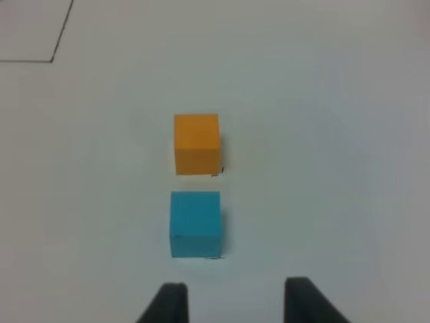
To be in line with the orange cube at (197, 143), the fingertips should slide 0.4 inches to the left.
For alignment with the blue cube at (196, 223), the direction of travel is left.
The depth of the orange cube at (197, 143) is 16.2 inches.
Depth-wise, along the approach, the blue cube at (196, 223) lies in front of the fingers by 8.9 inches.
